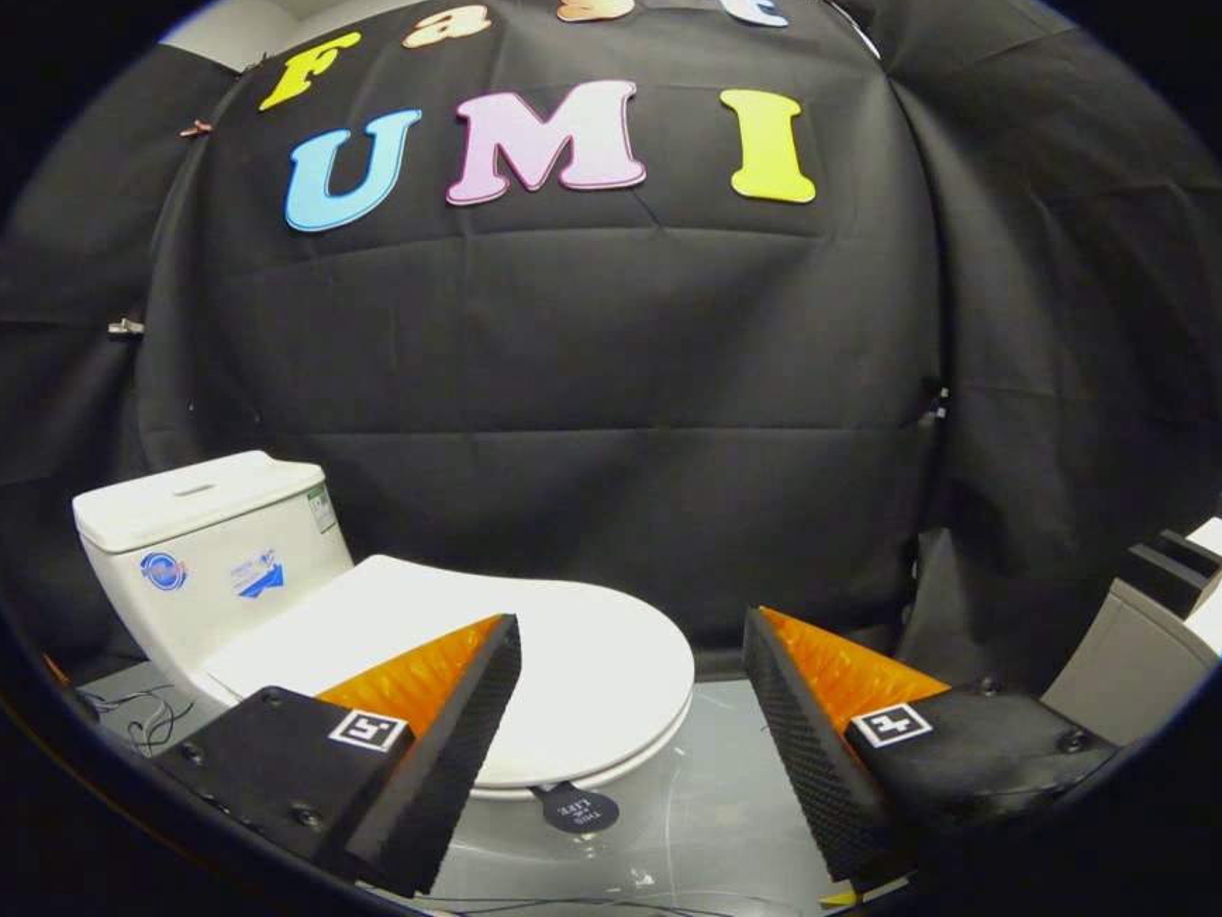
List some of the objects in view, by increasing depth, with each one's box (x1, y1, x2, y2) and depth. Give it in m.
blue letter U: [286, 108, 422, 232], 0.666 m
yellow letter I: [719, 89, 817, 203], 0.692 m

